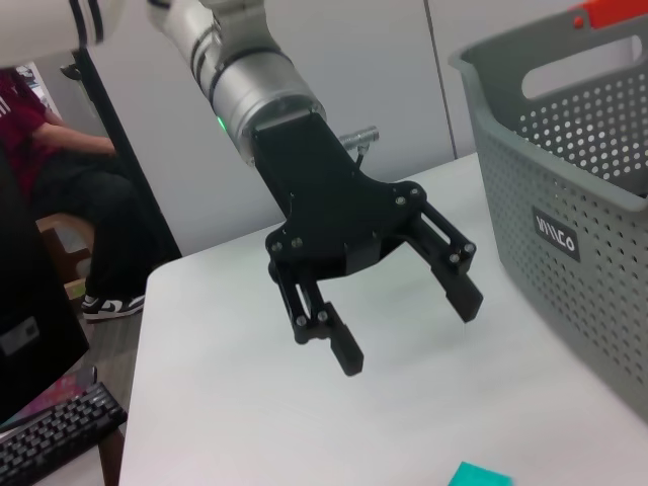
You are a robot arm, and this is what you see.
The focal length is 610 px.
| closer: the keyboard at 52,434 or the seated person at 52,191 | the keyboard |
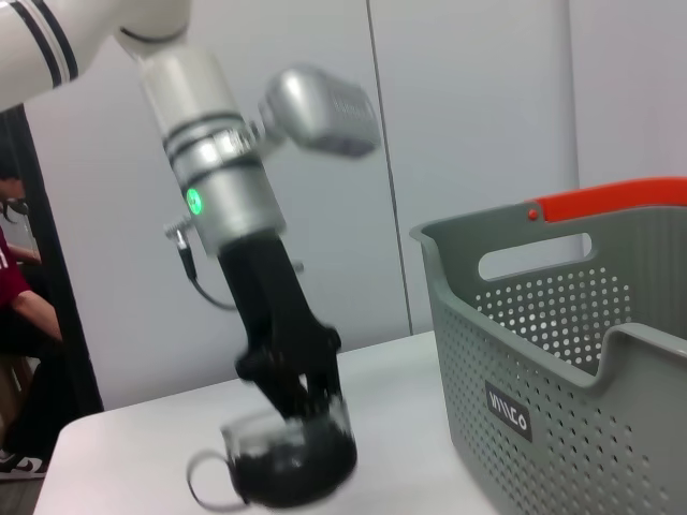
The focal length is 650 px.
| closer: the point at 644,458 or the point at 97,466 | the point at 644,458 |
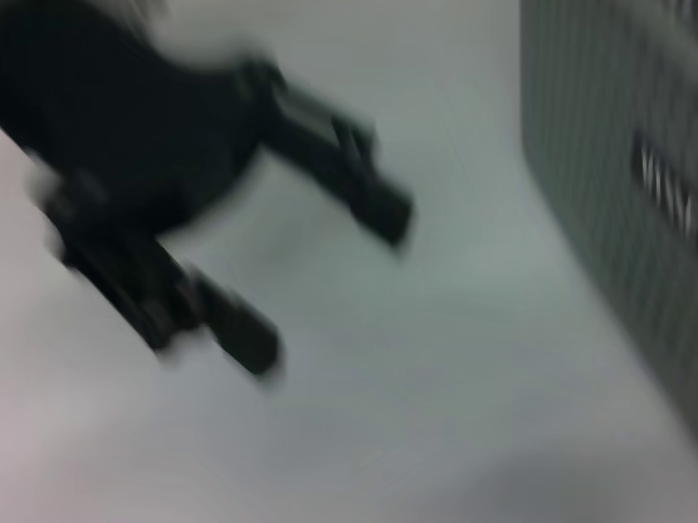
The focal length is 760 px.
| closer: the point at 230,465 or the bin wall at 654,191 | the bin wall at 654,191 |
